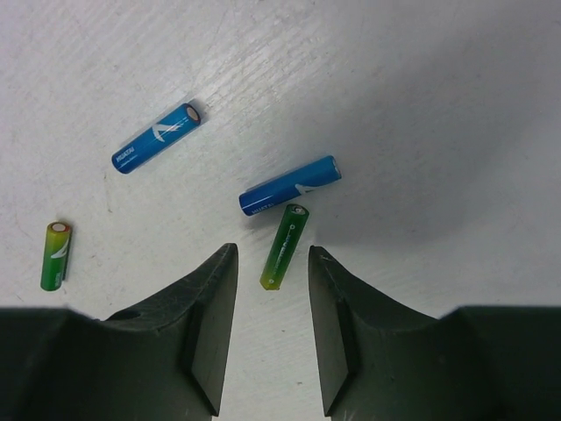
**Depth estimate for the outlying green battery at pixel (57, 254), please.
(A) 288 mm
(B) 178 mm**
B

**Depth estimate for the short green battery at pixel (282, 248), please.
(A) 152 mm
(B) 621 mm
(C) 307 mm**
A

**Depth estimate for pixel (467, 260), please.
(A) 80 mm
(B) 149 mm**
B

**Depth estimate for pixel (529, 124), please.
(A) 85 mm
(B) 122 mm**
B

**Depth estimate for pixel (395, 152), please.
(A) 134 mm
(B) 91 mm**
A

**Depth estimate for pixel (31, 281), please.
(A) 758 mm
(B) 202 mm
(C) 391 mm**
B

